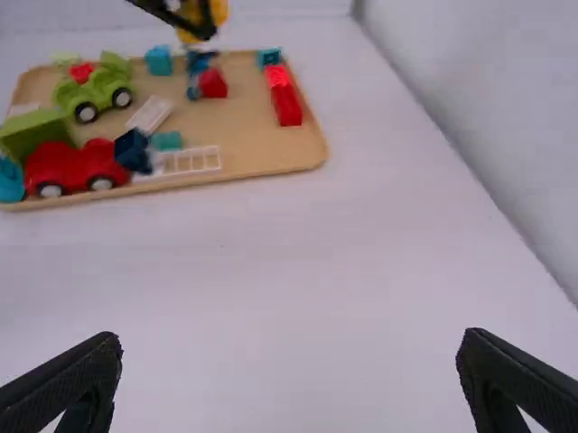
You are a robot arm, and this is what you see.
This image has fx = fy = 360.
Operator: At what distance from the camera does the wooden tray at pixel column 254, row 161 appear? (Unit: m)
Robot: 0.430 metres
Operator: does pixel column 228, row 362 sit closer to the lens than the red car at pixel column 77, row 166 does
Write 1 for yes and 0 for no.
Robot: 1
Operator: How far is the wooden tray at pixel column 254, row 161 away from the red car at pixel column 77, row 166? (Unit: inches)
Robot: 7.4 inches
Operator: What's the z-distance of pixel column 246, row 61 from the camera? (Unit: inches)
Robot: 22.1 inches
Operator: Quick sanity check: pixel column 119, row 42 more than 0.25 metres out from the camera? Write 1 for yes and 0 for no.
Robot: 1
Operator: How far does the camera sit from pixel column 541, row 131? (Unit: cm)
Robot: 37.9 centimetres
